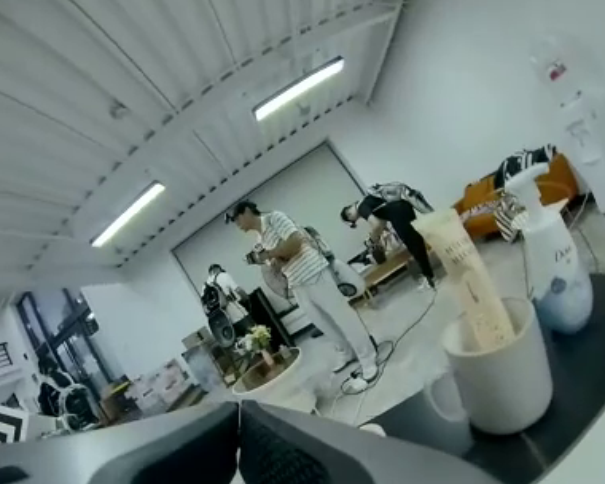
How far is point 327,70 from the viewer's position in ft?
7.97

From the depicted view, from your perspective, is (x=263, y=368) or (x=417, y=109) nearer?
(x=263, y=368)

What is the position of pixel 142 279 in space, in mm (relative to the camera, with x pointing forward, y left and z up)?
(3704, 2901, -612)

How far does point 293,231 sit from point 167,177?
6.957ft

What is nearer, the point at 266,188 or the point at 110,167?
the point at 110,167

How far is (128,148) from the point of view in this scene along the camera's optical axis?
1.99 metres

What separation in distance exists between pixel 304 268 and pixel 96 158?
220.6 centimetres

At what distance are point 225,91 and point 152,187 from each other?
4.101 ft

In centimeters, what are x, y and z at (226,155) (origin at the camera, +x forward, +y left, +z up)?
(335.9, 105.2, 129.6)

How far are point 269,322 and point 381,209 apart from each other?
1979 millimetres

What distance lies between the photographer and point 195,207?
3.89m

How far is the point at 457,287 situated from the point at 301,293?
162.9cm

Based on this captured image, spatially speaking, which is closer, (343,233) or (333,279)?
(333,279)

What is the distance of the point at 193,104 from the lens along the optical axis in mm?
2128

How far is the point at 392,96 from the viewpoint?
3444 millimetres

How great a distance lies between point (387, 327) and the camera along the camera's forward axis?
236.4 cm

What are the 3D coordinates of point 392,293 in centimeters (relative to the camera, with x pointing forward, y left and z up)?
(324.4, -124.3, -67.1)

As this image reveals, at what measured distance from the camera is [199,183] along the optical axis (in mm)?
3483

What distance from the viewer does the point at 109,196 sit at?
7.293 feet

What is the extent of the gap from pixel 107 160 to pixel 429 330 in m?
3.33

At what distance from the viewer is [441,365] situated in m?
1.37
